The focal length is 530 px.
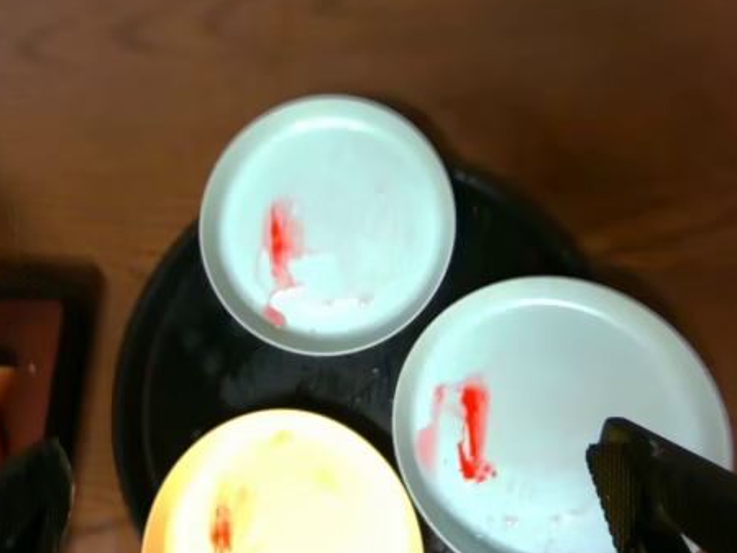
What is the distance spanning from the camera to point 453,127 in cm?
41.3

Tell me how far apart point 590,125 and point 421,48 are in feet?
0.47

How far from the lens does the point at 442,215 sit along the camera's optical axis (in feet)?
1.22

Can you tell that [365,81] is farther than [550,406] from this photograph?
Yes

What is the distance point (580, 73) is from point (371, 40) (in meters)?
0.16

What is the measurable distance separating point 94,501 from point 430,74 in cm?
42.4

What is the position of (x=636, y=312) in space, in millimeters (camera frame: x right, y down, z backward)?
(160, 22, -337)

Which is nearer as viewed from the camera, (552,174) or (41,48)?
(552,174)

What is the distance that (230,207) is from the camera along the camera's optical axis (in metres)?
0.39

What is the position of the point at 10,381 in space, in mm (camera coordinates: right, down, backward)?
(-300, 88, -418)

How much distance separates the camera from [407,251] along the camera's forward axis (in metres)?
0.38

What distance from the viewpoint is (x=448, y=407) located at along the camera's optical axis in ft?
1.17

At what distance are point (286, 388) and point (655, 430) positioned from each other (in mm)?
237

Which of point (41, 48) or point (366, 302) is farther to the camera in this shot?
point (41, 48)

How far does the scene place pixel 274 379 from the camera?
0.39 m

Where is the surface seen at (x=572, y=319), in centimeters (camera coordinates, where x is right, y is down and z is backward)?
(12.9, 2.7, -35.3)

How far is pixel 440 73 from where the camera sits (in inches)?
16.70

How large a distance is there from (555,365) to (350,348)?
0.438 ft

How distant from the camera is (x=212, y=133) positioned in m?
0.44

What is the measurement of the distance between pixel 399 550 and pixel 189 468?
156 millimetres

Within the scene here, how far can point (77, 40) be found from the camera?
48.7 centimetres
